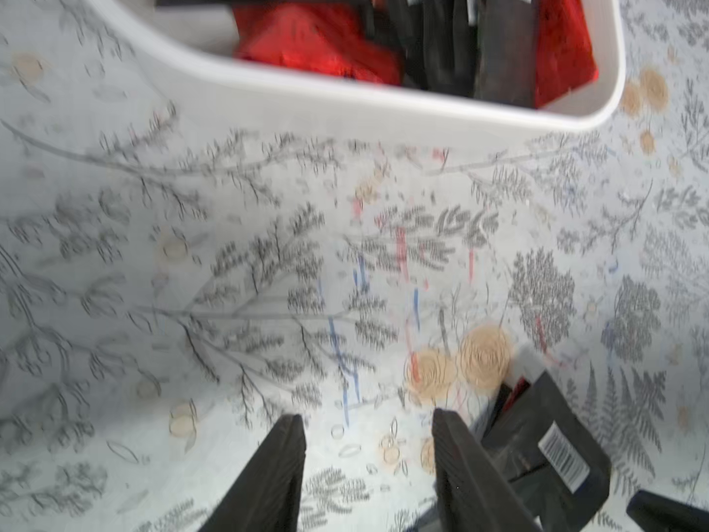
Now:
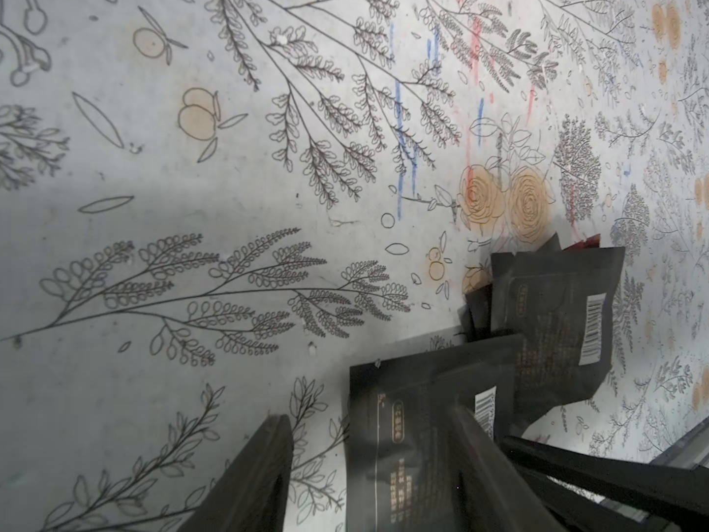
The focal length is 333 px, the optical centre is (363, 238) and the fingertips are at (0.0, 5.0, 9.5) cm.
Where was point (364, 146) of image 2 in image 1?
[308, 382]
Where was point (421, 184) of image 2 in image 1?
[365, 389]
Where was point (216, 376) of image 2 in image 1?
out of view
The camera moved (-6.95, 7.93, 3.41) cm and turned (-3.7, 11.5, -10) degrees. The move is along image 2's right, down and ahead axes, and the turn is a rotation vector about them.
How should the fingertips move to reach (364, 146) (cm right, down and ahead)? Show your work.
Match in image 1: (308, 382)
Lens distortion: small, but non-square pixels can throw off triangulation
Depth by eye ≈ 12.3 cm
Right of the camera ≈ 0.0 cm
Down from the camera ≈ -3.2 cm
From the fingertips = (right, down, depth) - fingertips = (0.0, -3.2, 12.3) - (0.0, 5.0, 9.5) = (0.0, -8.2, 2.8) cm
Between the fingers? no
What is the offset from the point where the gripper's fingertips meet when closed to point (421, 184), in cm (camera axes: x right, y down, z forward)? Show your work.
Match in image 1: (365, 389)
Lens distortion: small, but non-square pixels can throw off triangulation
Depth by eye ≈ 13.8 cm
Right of the camera = (x - centre x) · depth / focal length = (421 - 363) · 13.8 / 333 = 2.4 cm
Down from the camera = (y - centre y) · depth / focal length = (184 - 238) · 13.8 / 333 = -2.2 cm
From the fingertips = (right, down, depth) - fingertips = (2.4, -2.2, 13.8) - (0.0, 5.0, 9.5) = (2.4, -7.2, 4.3) cm
Between the fingers? no
